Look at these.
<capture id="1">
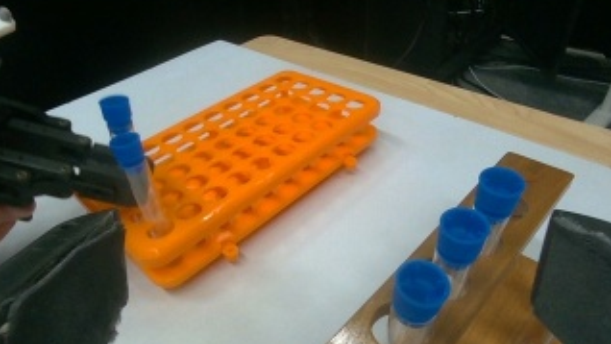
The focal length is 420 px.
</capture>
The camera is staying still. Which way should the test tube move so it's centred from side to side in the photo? right
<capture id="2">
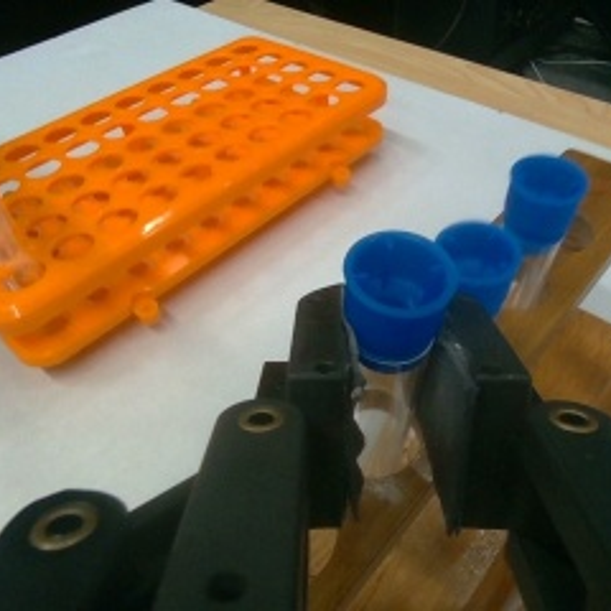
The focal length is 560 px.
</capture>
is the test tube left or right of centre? right
